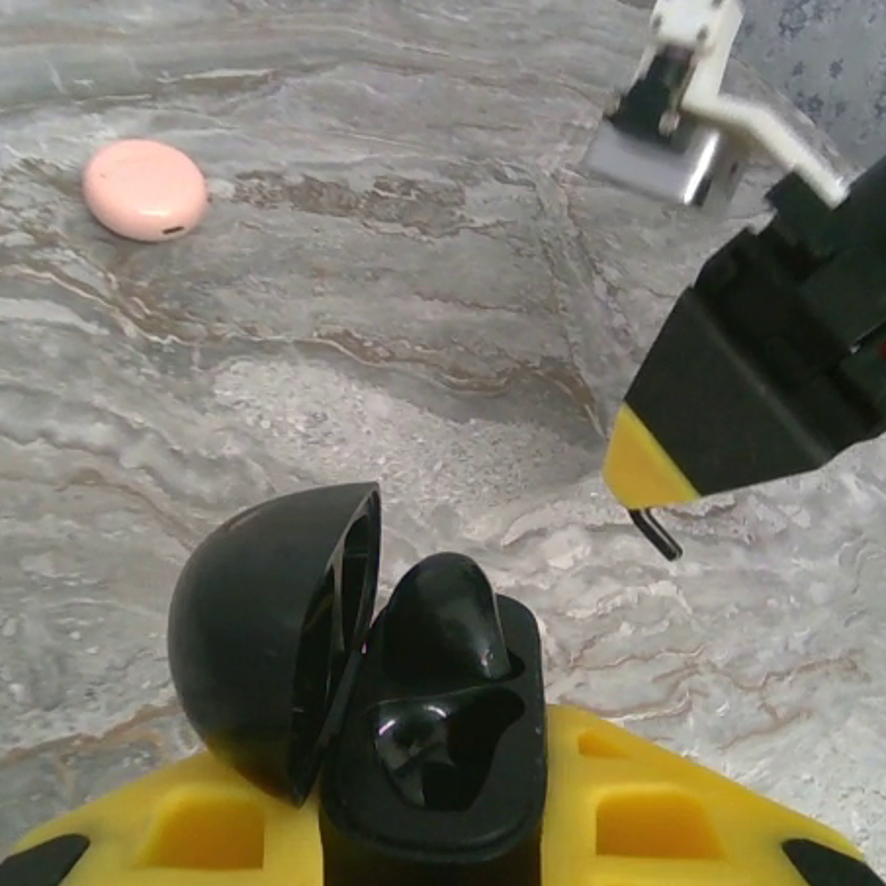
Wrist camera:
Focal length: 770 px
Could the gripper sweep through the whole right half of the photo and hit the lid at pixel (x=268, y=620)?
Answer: No.
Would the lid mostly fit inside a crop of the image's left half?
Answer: Yes.
